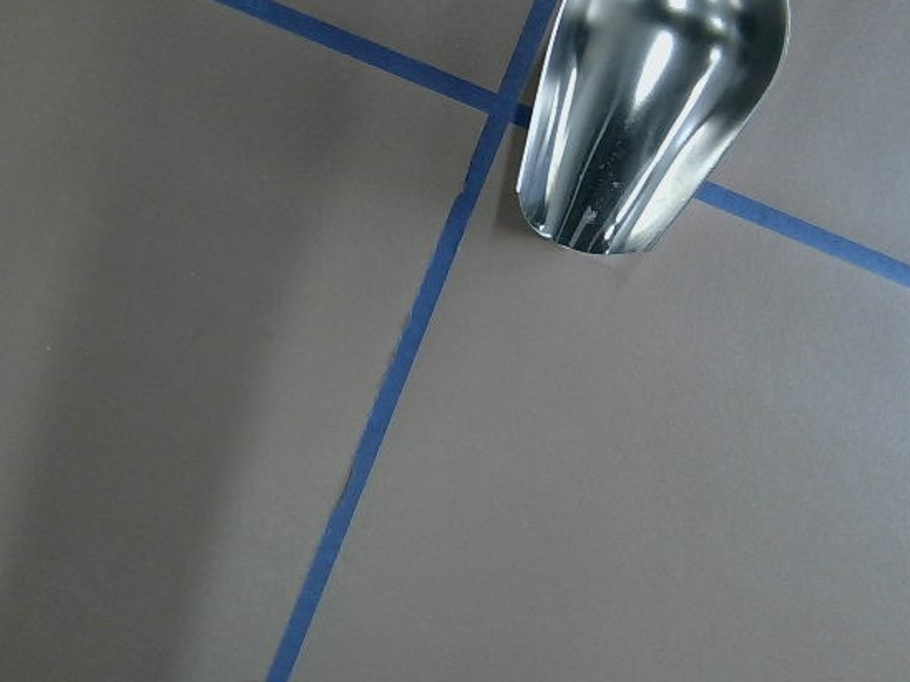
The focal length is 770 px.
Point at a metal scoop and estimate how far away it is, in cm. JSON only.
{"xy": [666, 47], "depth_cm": 33.7}
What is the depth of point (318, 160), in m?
0.355
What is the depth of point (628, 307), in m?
0.372
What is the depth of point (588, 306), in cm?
37.0
